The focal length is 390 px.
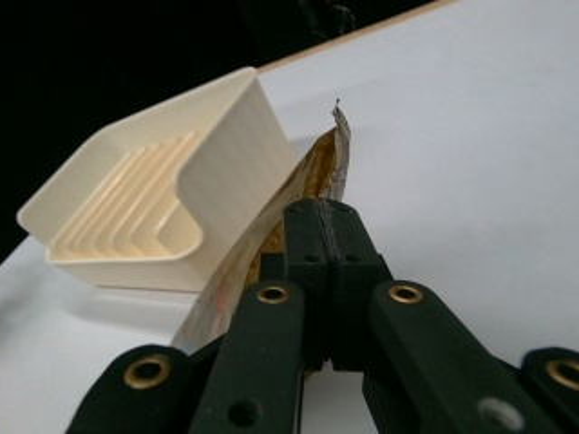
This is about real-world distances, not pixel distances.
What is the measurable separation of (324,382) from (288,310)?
0.448 ft

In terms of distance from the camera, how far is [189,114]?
0.331 m

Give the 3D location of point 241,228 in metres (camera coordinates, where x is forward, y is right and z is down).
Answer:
(0.250, -0.030, 0.007)

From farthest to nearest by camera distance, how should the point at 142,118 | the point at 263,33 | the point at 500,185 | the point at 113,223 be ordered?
the point at 263,33 → the point at 142,118 → the point at 113,223 → the point at 500,185

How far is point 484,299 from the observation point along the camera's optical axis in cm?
17.8

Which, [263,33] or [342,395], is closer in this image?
[342,395]

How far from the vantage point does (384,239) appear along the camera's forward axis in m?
0.231

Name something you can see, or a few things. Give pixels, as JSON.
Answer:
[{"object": "packet", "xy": [310, 178]}]

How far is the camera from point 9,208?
1116 mm

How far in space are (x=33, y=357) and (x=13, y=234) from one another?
968mm

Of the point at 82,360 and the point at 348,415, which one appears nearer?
the point at 348,415

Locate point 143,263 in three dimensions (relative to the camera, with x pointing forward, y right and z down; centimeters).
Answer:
(24.9, -9.3, 2.9)

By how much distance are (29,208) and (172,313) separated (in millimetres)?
175

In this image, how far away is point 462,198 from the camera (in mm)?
223

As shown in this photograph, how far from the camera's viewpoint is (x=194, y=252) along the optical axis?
0.224 metres

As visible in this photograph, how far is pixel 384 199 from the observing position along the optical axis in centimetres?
25.4

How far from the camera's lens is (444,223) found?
0.714ft

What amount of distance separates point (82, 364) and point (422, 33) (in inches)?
16.79
